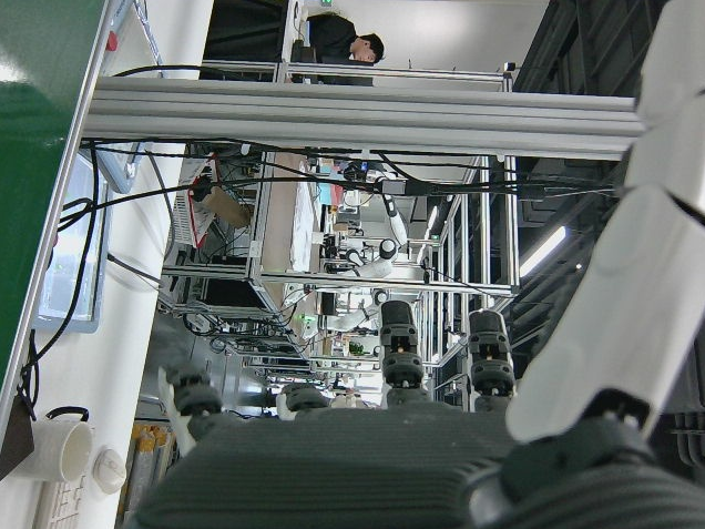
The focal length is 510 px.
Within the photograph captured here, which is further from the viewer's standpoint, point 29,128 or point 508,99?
point 508,99

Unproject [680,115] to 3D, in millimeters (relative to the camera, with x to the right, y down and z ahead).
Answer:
(63, -29, 99)

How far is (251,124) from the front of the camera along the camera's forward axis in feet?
1.77

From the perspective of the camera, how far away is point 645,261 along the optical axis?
0.09m

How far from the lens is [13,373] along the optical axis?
325 mm

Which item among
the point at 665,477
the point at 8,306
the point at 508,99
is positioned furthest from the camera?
the point at 508,99

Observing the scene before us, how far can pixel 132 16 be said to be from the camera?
841mm

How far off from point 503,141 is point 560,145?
2.35 inches

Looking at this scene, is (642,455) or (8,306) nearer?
(642,455)

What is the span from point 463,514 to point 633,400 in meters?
0.04

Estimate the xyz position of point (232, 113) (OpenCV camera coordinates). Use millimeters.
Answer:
(-126, -158, 541)

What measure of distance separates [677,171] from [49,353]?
2.881ft

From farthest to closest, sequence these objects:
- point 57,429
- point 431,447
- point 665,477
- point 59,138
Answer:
point 57,429, point 59,138, point 431,447, point 665,477

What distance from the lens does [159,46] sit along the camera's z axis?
112.9cm

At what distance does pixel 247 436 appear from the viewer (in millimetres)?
107

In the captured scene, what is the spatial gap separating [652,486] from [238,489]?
6.8 centimetres

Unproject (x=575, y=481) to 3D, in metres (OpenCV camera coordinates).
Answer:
(0.036, 0.035, 0.083)

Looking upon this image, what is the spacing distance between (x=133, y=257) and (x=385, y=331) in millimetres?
952

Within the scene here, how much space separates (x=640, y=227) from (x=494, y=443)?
50mm

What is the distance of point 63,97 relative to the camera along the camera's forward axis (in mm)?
368

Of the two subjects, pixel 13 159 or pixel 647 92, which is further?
pixel 13 159

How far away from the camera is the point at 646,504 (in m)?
0.08

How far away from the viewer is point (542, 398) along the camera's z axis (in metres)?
0.10
